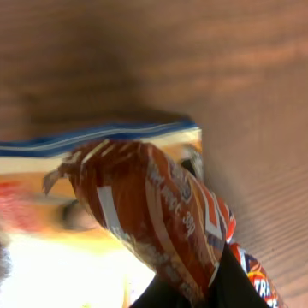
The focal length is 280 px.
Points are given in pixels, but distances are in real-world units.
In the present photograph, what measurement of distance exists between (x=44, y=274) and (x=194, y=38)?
0.591 feet

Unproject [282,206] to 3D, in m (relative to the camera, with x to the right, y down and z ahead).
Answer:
(0.097, 0.040, 0.198)

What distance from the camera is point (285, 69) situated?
19.6cm

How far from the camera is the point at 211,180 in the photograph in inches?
7.59

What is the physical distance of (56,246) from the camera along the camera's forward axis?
176 millimetres

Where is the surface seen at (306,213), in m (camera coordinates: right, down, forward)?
(0.118, 0.046, 0.200)

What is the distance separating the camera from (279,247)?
198mm

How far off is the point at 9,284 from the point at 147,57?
165 millimetres

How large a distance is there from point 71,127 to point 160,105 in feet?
0.191

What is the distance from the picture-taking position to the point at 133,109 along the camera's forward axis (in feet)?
0.618

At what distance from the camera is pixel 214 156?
193 mm

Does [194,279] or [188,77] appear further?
[188,77]

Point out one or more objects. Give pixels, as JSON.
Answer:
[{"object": "snack bag", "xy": [152, 213]}]

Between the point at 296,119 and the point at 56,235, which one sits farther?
the point at 296,119

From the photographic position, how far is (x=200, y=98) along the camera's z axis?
192 mm

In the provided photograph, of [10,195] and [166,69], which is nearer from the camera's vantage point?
[10,195]

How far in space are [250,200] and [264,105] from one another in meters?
0.071

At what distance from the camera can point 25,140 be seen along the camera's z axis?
18.2 cm
